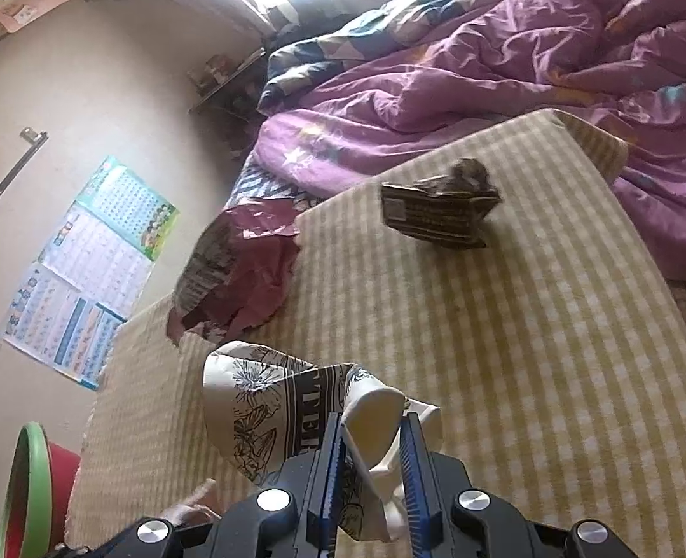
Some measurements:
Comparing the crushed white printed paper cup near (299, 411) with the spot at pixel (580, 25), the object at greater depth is the spot at pixel (580, 25).
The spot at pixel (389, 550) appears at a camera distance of 13 cm.
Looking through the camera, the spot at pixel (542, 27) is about 71 cm away.
